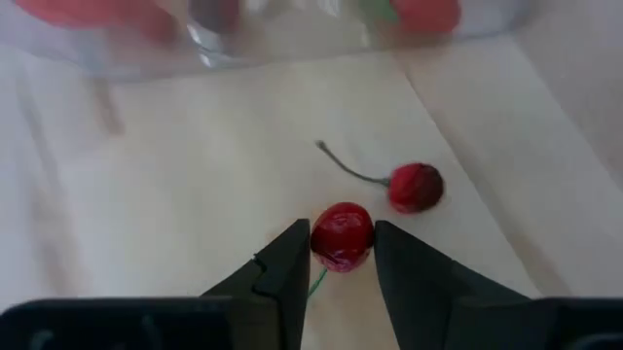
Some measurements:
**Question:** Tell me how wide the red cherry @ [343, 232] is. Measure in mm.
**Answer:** The red cherry @ [343, 232]: about 23 mm.

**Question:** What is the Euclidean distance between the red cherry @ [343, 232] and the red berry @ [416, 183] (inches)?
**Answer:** Roughly 1.4 in in a straight line.

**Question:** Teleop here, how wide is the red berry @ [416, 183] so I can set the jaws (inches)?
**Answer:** It measures about 0.8 in.

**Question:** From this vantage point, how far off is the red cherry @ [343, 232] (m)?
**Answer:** 0.102 m, roughly.

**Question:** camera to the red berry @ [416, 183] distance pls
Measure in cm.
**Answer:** 11.6 cm from the camera.

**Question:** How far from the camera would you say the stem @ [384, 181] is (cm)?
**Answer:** The camera is 13.4 cm from the stem @ [384, 181].

